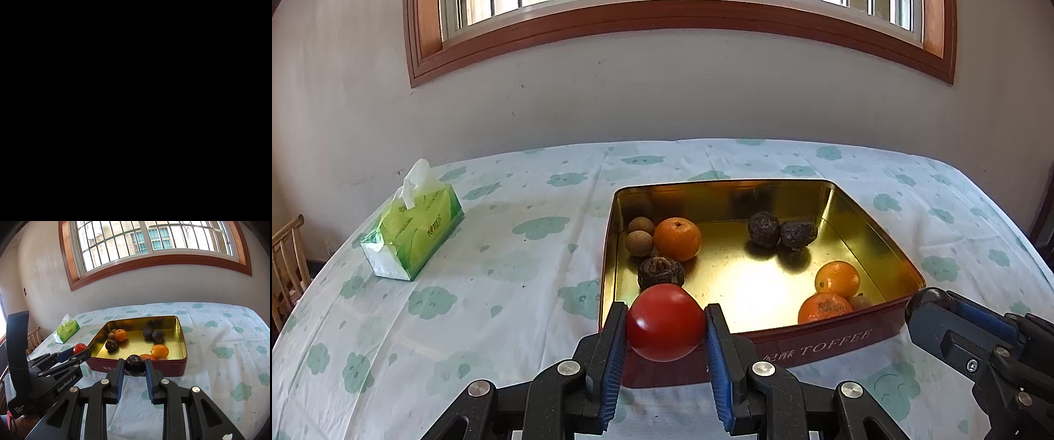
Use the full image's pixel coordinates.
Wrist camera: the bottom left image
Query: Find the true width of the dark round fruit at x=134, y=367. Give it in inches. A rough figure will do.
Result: approx. 1 inch
